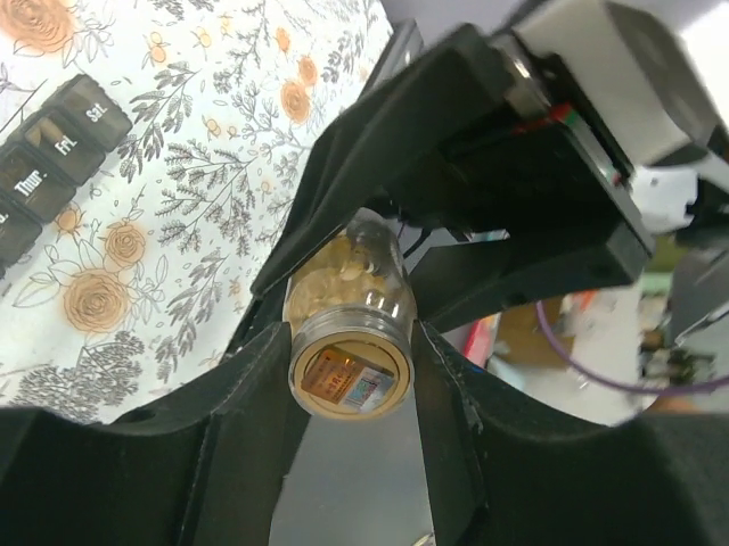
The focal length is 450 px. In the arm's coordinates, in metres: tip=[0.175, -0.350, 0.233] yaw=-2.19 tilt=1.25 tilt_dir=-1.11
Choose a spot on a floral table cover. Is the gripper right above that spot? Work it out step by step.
Floral table cover: at (125, 302)
Going straight down, the gripper lands at: (351, 331)
Gap right in the picture ≈ 0.031 m, after correcting for the viewing angle (in raw pixels, the point is left of the landing spot)
Gap up in the picture ≈ 0.018 m
Picture right, in the arm's axes = (cos(yaw), sin(yaw)) = (cos(-2.19), sin(-2.19)) = (-0.580, -0.814)
Picture up, in the arm's axes = (-sin(yaw), cos(yaw)) = (0.814, -0.580)
Move = gap right × picture right + gap up × picture up = 0.031 × (-0.580, -0.814) + 0.018 × (0.814, -0.580) = (-0.003, -0.036) m
Goal = tip + move = (0.175, -0.350) + (-0.003, -0.036) = (0.172, -0.386) m
Length of the move = √((-0.003)² + (-0.036)²) = 0.036 m
Lined up (within 0.02 m)? 0.036 ≥ 0.02, so no
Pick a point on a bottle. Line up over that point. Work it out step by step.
Bottle: at (350, 302)
Going straight down, the gripper lands at: (351, 331)
Gap right in the picture ≈ -0.005 m
Gap up in the picture ≈ 0.009 m
Picture right, in the arm's axes = (cos(yaw), sin(yaw)) = (cos(-2.19), sin(-2.19)) = (-0.580, -0.814)
Picture up, in the arm's axes = (-sin(yaw), cos(yaw)) = (0.814, -0.580)
Move = gap right × picture right + gap up × picture up = -0.005 × (-0.580, -0.814) + 0.009 × (0.814, -0.580) = (0.010, -0.001) m
Goal = tip + move = (0.175, -0.350) + (0.010, -0.001) = (0.185, -0.351) m
Length of the move = √(0.010² + (-0.001)²) = 0.010 m
Lined up before the move (within 0.02 m)? 0.010 < 0.02, so yes
